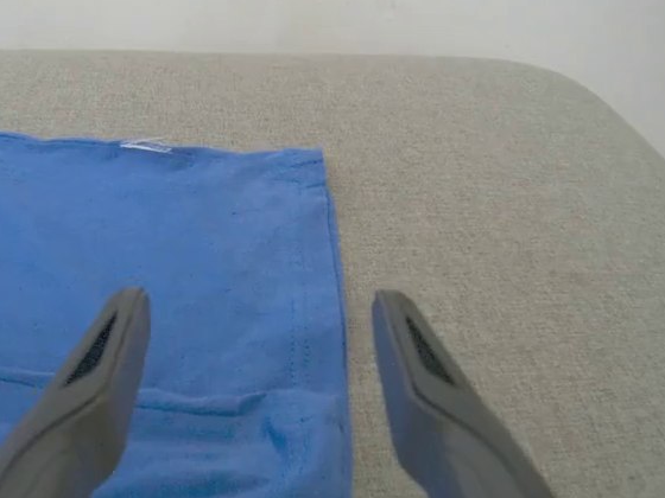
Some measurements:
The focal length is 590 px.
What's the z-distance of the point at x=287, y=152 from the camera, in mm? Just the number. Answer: 293
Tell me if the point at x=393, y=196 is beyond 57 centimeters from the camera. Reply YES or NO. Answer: NO.
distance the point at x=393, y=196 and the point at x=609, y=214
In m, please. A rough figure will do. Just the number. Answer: 0.12
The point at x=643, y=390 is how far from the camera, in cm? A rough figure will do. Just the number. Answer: 23
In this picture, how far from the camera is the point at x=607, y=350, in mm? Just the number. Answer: 244
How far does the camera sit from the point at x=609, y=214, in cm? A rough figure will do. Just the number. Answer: 32
